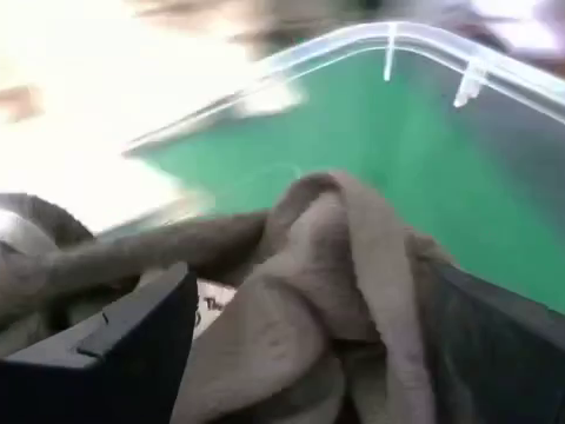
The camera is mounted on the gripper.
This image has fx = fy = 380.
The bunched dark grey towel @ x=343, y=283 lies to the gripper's right.
